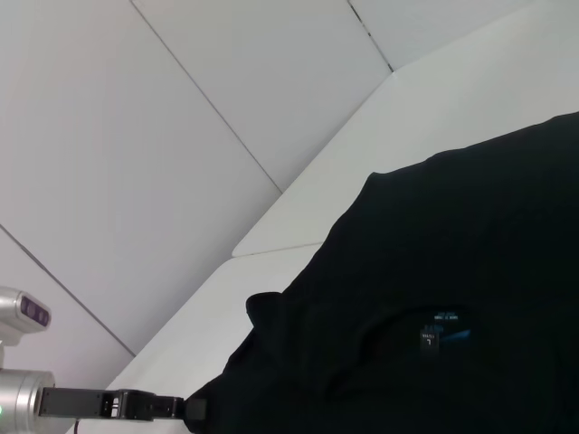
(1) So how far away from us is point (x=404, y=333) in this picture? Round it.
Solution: roughly 45 cm
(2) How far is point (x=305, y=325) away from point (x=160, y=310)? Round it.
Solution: roughly 45 cm
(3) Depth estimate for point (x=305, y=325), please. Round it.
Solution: roughly 53 cm
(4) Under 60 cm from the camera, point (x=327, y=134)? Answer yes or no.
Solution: no
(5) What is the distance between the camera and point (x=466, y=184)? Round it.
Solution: roughly 56 cm
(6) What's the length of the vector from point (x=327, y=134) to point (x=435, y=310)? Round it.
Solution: roughly 73 cm
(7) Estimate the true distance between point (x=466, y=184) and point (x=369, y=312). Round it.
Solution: roughly 17 cm
